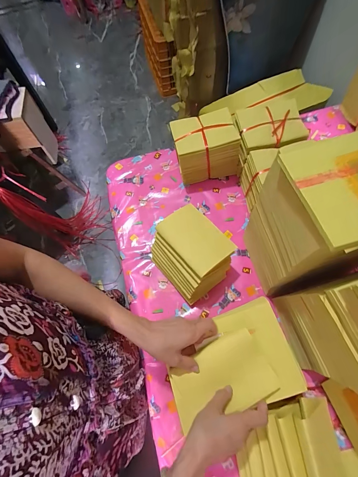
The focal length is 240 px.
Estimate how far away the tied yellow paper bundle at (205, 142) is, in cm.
68.3
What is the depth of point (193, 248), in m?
0.521
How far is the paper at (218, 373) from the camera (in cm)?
43.1
